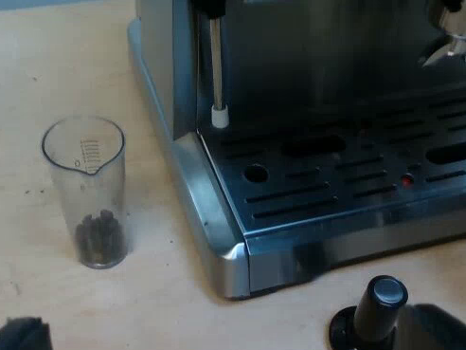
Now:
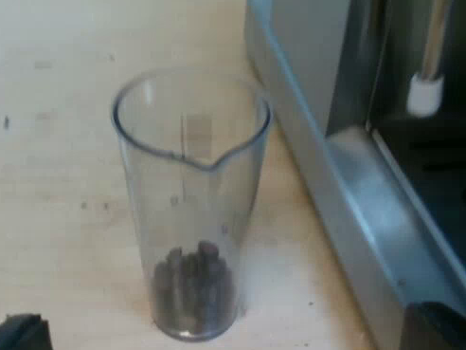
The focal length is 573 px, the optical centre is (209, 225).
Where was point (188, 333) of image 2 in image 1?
[99, 264]
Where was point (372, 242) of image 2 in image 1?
[195, 203]
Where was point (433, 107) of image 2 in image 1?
[225, 124]
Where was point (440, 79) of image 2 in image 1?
[226, 108]
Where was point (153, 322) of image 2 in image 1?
[78, 260]
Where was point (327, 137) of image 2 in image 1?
[174, 140]
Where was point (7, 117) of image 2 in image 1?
out of view
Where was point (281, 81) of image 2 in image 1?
[150, 99]
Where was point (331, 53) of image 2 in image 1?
[169, 92]
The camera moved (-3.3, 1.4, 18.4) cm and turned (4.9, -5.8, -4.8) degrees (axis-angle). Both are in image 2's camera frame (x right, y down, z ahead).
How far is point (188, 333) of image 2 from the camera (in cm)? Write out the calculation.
Same point in image 1: (99, 264)
Lens distortion: small
Without the rotation = (99, 264) rotated by (-4.9, 5.8, 4.8) degrees = (153, 306)
Parallax in x = 153 - 188 = -35 px
Pixels from centre = 153 - 209 = -56 px
Depth = (focal length * move right - pixels from centre * move ahead) / parallax = (573 * (-3.3) - (-56) * 18.4) / (-35) = (-1890.9 - (-1030.4)) / (-35) = -860.5 / (-35) = 24.6 cm
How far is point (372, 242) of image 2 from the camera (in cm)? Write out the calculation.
Same point in image 1: (195, 203)
Lens distortion: small
Without the rotation = (195, 203) rotated by (-4.9, 5.8, 4.8) degrees = (253, 253)
Parallax in x = 253 - 372 = -119 px
Pixels from centre = 253 - 209 = 44 px
Depth = (focal length * move right - pixels from centre * move ahead) / parallax = (573 * (-3.3) - 44 * 18.4) / (-119) = (-1890.9 - 809.6) / (-119) = -2700.5 / (-119) = 22.7 cm
